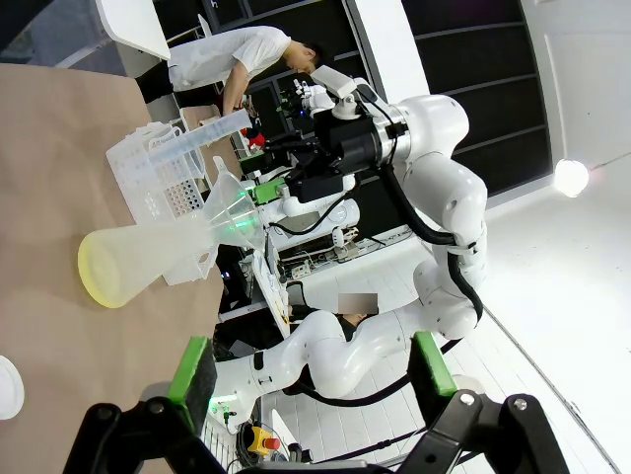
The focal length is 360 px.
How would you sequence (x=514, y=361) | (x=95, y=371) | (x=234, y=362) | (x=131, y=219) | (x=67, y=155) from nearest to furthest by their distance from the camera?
(x=95, y=371) → (x=67, y=155) → (x=131, y=219) → (x=234, y=362) → (x=514, y=361)

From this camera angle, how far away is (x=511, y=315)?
10.482 ft

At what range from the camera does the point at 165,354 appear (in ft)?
1.680

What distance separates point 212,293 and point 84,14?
270.8cm

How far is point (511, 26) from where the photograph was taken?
392.3 cm

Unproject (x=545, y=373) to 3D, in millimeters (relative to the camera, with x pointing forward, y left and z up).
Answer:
(2456, -1986, -1103)

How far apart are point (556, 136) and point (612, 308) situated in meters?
3.177

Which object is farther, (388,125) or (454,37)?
(454,37)

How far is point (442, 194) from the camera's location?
0.450 meters

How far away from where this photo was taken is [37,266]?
29.6cm

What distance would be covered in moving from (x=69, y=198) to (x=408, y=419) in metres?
2.956

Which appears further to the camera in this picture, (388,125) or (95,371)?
(388,125)

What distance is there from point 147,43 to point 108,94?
1.648 feet

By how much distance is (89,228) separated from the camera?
419 mm

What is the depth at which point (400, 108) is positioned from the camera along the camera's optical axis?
475 mm

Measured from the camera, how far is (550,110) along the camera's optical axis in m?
4.423

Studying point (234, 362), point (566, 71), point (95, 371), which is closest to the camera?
point (95, 371)

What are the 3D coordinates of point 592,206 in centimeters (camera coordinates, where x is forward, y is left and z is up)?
(403.4, -403.6, 53.7)

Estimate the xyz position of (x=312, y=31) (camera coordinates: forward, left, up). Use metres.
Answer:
(3.765, 0.008, 2.545)

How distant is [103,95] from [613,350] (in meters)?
3.698

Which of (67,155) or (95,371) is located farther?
(67,155)

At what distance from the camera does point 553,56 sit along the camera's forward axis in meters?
3.795

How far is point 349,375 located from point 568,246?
13.849ft
